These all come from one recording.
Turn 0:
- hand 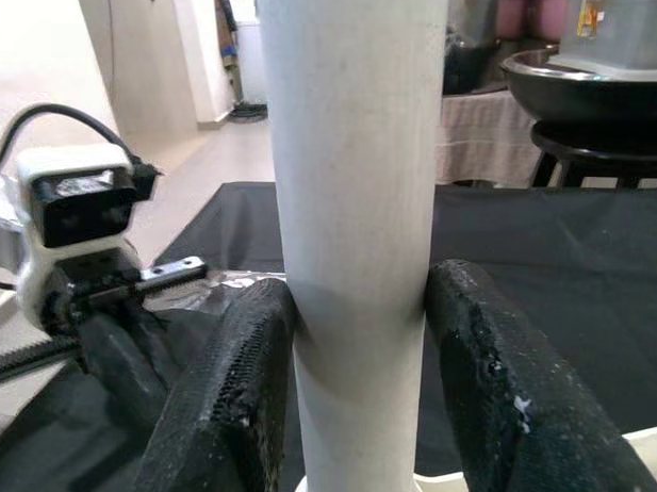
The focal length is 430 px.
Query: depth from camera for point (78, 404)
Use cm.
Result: Looks like 24.6 centimetres.
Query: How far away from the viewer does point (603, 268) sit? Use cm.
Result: Point (603, 268) sits about 36.8 centimetres away.
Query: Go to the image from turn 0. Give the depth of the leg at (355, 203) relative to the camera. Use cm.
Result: Roughly 7.8 centimetres from the viewpoint.
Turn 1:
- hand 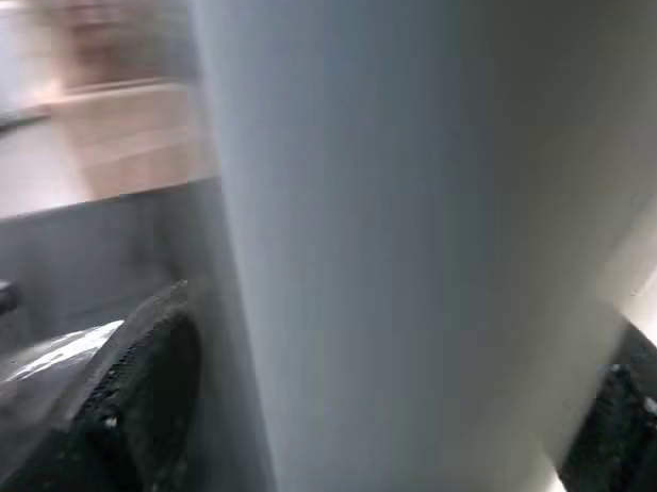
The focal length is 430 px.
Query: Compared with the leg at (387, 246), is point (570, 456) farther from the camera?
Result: yes
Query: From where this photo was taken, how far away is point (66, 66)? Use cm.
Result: Approximately 79.5 centimetres.
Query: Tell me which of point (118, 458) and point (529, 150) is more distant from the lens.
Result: Point (118, 458) is deeper.
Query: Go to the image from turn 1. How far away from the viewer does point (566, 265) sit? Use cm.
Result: The camera is 5.2 centimetres from point (566, 265).
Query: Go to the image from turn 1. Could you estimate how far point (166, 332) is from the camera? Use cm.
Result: That's 7.5 centimetres.
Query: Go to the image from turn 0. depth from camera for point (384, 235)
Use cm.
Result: Around 8.2 centimetres.
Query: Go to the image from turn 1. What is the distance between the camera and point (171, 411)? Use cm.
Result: I'd estimate 7.6 centimetres.
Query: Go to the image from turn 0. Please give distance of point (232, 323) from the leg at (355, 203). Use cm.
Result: 3.1 centimetres or so.
